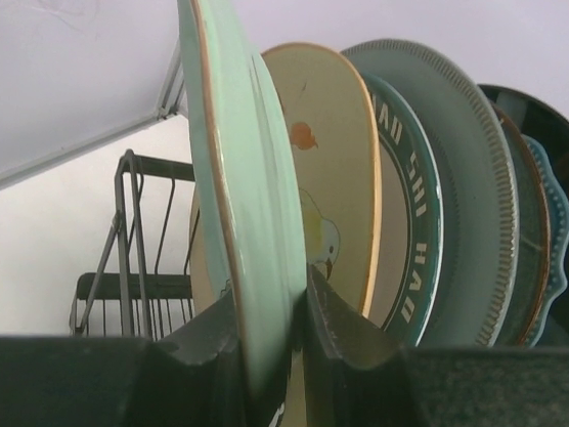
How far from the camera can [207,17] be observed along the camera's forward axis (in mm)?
99

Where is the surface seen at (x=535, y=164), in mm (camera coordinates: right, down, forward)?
(121, -24, 192)

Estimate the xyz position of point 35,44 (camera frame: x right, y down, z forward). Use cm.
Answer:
(-29.2, -19.7, 46.8)

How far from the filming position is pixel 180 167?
0.313 m

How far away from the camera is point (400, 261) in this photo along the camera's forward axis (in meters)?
0.183

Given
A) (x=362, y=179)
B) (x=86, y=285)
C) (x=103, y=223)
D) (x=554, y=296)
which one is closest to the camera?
(x=362, y=179)

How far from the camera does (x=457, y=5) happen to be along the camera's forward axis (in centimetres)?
51.9

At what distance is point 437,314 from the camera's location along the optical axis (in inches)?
6.80

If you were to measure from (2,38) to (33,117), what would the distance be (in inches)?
5.05

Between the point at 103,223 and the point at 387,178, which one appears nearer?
the point at 387,178

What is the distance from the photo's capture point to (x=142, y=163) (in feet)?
0.926

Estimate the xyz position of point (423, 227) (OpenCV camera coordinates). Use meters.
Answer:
(0.060, 0.006, 0.172)

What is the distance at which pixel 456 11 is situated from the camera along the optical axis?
0.522 meters

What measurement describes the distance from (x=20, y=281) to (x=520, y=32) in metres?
0.659

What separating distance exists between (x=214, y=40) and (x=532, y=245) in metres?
0.173

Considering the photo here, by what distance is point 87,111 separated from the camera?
2.042ft

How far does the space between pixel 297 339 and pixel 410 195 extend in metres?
0.097

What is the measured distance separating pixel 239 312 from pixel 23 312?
422 mm

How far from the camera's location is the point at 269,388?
99 mm

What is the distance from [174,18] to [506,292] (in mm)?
649

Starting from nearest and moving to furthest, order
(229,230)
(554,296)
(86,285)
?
(229,230), (554,296), (86,285)

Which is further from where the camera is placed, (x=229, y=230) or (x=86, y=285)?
(x=86, y=285)

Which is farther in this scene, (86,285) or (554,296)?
(86,285)
